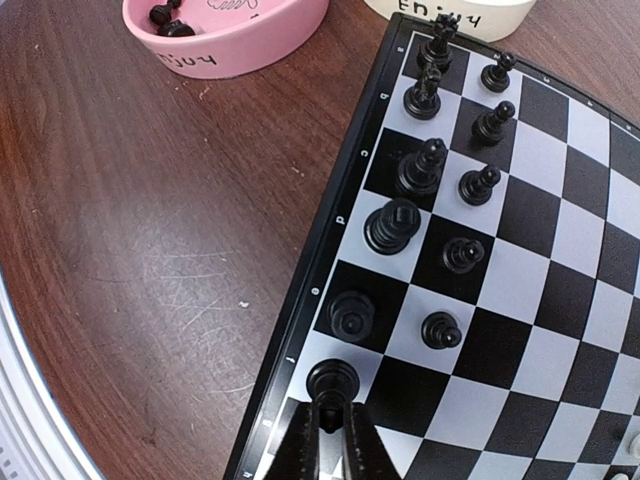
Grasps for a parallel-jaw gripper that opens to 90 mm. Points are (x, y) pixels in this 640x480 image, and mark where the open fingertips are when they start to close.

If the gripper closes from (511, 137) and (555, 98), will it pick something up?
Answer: No

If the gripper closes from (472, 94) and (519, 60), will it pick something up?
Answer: Yes

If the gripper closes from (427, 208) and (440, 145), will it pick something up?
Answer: Yes

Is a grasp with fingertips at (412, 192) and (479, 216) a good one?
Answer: No

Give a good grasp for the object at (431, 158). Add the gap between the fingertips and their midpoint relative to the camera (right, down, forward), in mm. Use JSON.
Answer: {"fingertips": [[387, 157], [449, 191]], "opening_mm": 29, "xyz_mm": [39, -26, 135]}

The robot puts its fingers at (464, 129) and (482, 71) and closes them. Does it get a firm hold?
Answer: No

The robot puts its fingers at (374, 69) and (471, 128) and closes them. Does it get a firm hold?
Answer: Yes

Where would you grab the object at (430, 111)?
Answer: [[387, 82], [457, 112]]

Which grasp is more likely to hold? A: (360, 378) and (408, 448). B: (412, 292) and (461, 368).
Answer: B

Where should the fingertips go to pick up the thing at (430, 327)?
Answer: [[405, 287], [471, 370]]

